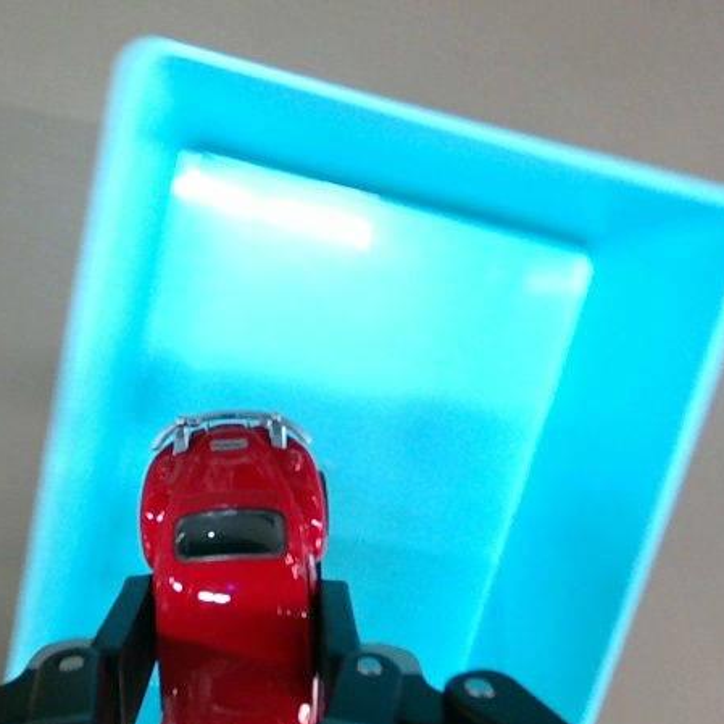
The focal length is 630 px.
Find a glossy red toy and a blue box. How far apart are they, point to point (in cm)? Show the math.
Glossy red toy: pixel (233, 499), depth: about 14.4 cm
Blue box: pixel (490, 313), depth: about 33.4 cm
Gap across the image: about 14.0 cm
Depth gap = 33.4 - 14.4 = 19.0 cm
Total distance = sqrt(gap across the image^2 + depth gap^2) = sqrt(14.0^2 + 19.0^2) = 23.6 cm
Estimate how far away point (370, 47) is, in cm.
31.0
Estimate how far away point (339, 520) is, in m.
0.347
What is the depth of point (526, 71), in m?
0.315
